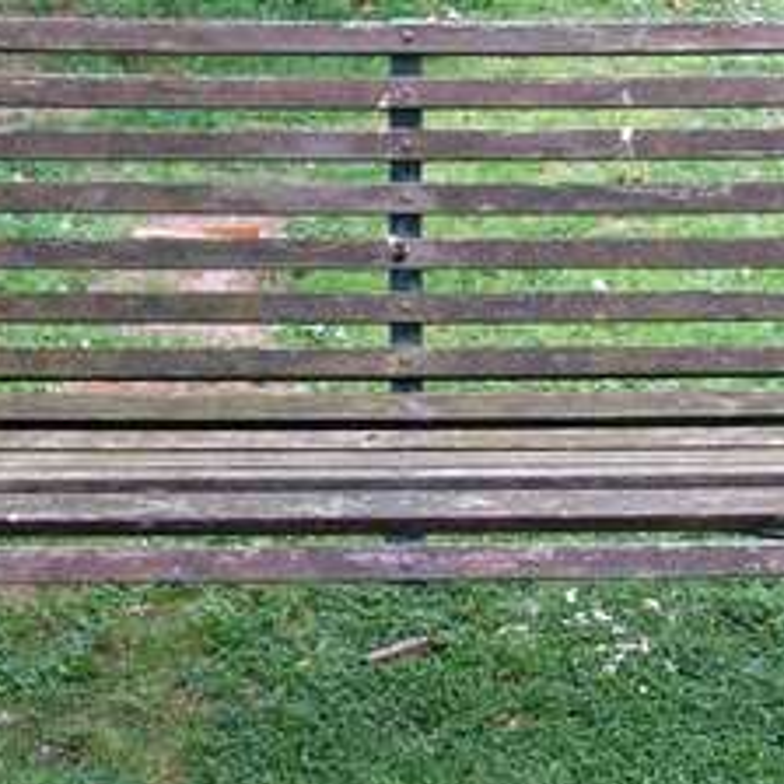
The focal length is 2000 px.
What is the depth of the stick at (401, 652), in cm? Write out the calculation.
Edges: (363, 656), (439, 642)
Physical size ≈ 14.8 cm
Size in pixels = √((439 - 363)² + (656 - 642)²) = 77 px
Distance from the camera = focal length × physical size / size in pixels = 2000 × 14.8 / 77 = 384.4 cm
